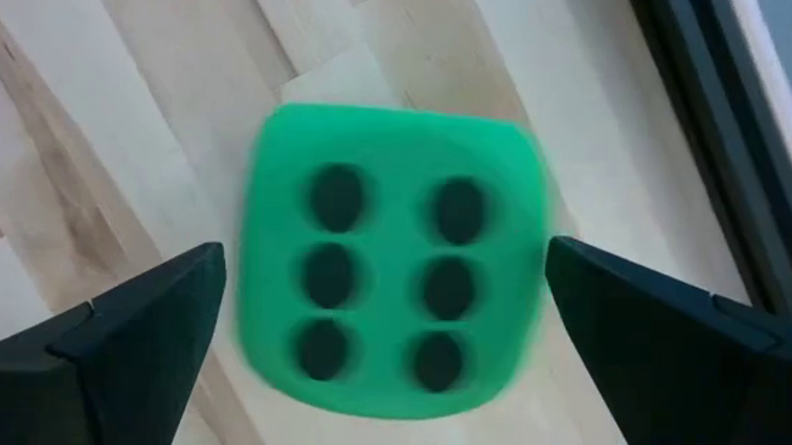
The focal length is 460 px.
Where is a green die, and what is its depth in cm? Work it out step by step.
Location: (391, 248)
Endpoints: (376, 415), (406, 112)
Apparent size = sqrt((406 - 376)^2 + (415 - 112)^2) = 304 px
Actual size: about 7.7 cm
Distance = focal length * actual size / apparent size = 460 * 7.7 / 304 = 11.7 cm
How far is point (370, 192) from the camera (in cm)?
11.0
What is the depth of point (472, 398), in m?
0.116
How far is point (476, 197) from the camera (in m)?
0.110
